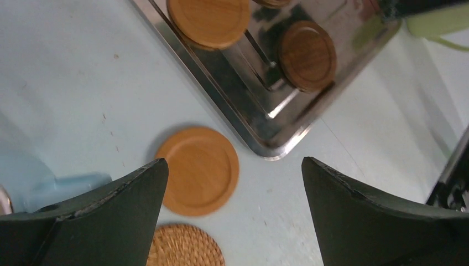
How big is the gap between the gripper tips and the light blue cup at x=35, y=189? [inches] Number only.
=> 6.7
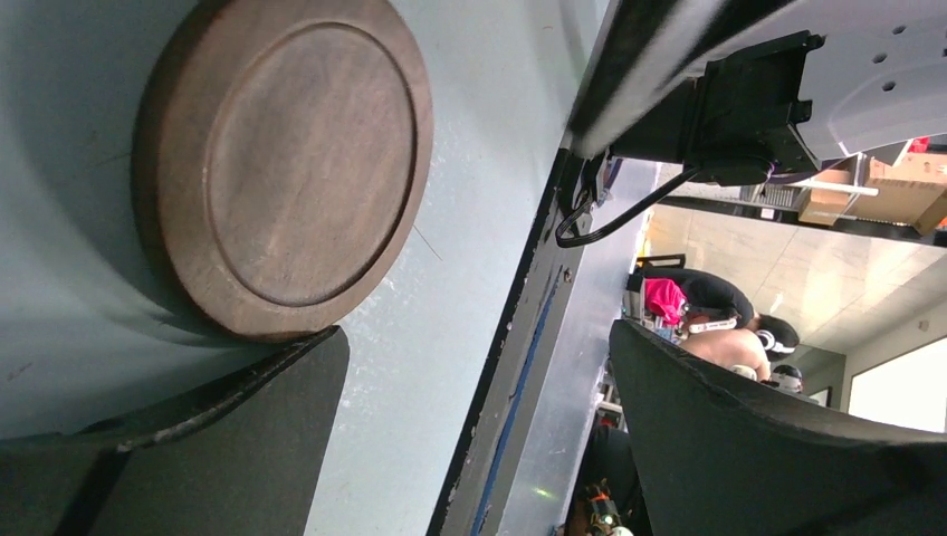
How big is the gap between the gripper tips and the dark brown coaster at x=284, y=136? [inches] Number only.
=> 3.0
